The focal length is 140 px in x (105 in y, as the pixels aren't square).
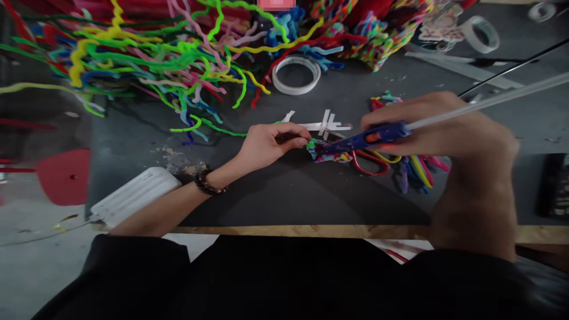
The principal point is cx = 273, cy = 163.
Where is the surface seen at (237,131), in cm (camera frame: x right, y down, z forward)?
(-7.2, -8.5, 27.9)

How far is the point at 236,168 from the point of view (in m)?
0.215

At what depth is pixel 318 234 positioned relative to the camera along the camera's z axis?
0.280 m

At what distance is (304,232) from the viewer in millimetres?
280

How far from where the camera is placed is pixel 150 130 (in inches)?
10.96

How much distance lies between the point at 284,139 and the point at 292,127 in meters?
0.034

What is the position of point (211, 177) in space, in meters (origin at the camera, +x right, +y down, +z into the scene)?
(-0.097, 0.029, 0.218)

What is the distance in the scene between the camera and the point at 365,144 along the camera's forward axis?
0.544 feet

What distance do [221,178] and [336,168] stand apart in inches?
8.35

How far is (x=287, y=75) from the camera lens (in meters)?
0.278

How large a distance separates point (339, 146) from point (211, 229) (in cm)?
31.0

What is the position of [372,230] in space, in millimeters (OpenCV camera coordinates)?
(196, 178, 280)

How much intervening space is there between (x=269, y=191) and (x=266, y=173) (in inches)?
1.85

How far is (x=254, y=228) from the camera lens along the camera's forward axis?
0.907 ft

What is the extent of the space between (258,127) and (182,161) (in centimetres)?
18.6

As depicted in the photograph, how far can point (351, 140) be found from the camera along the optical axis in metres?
0.175

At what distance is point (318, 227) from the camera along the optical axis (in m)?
0.281

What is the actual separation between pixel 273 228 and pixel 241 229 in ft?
0.210
